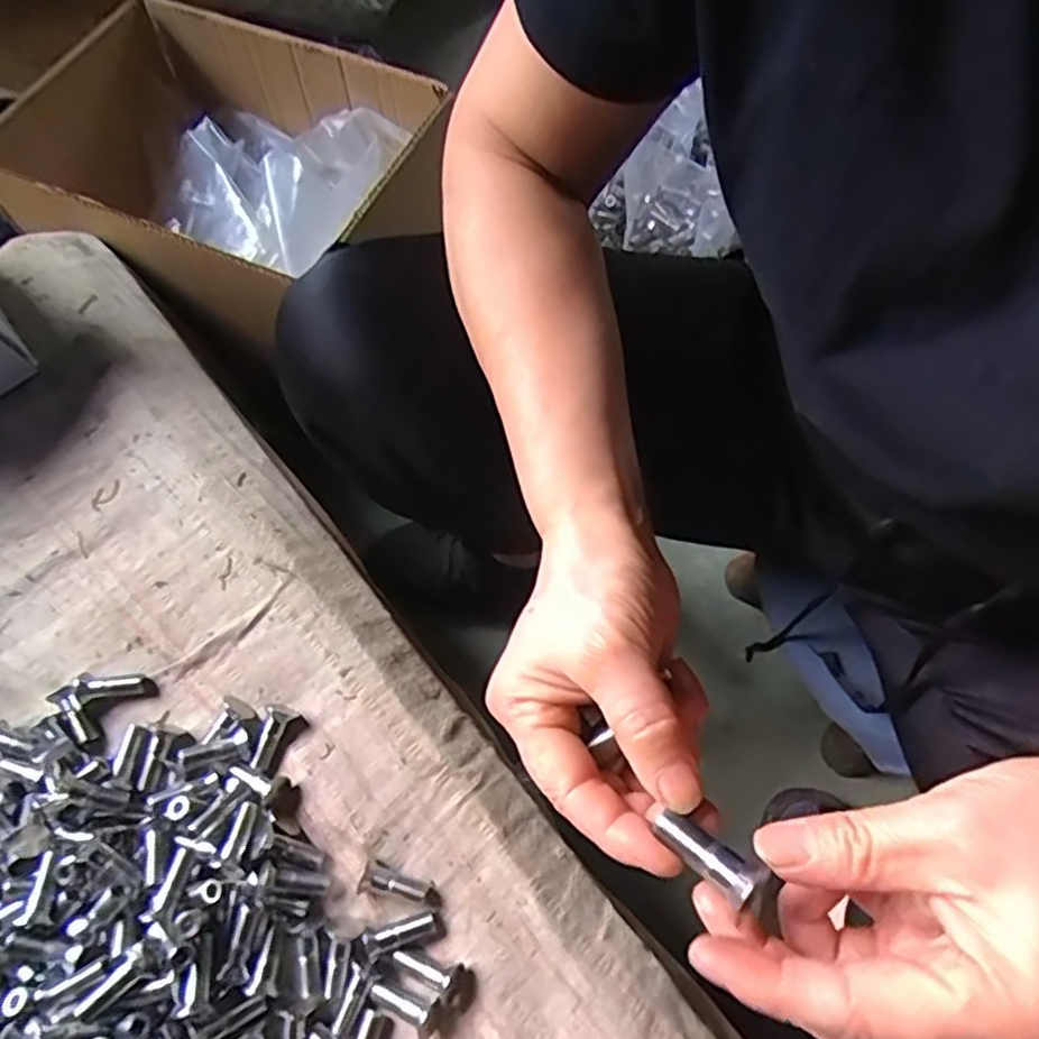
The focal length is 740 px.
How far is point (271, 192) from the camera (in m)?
0.64
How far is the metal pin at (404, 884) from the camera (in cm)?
37.7
